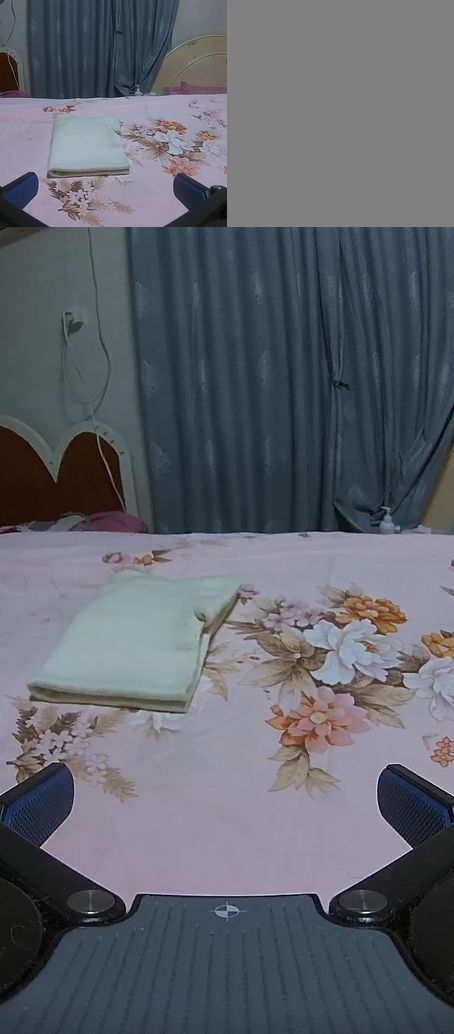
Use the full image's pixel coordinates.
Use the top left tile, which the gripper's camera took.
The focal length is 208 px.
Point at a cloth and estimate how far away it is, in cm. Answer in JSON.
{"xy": [87, 146], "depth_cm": 51.9}
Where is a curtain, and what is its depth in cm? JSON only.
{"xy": [106, 14], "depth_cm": 161.0}
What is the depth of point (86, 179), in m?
0.420
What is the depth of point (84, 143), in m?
0.530
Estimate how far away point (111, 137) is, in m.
0.559
